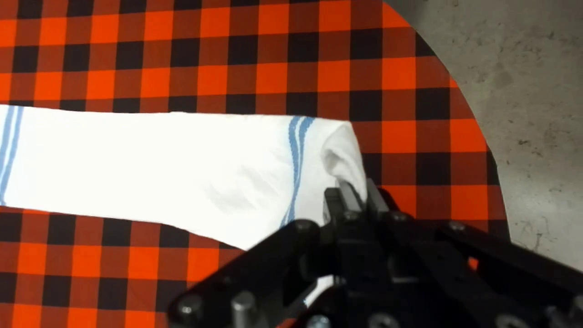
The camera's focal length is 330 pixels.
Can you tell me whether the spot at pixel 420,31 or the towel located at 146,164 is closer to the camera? the towel located at 146,164
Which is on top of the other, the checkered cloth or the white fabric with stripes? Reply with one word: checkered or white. white
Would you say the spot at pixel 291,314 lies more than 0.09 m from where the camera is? yes
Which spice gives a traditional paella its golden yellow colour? saffron
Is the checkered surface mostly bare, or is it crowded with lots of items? mostly bare
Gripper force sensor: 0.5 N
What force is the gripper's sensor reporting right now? 0.5 N
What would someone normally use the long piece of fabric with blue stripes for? drying dishes or hands
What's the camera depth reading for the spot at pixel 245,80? 0.441 m
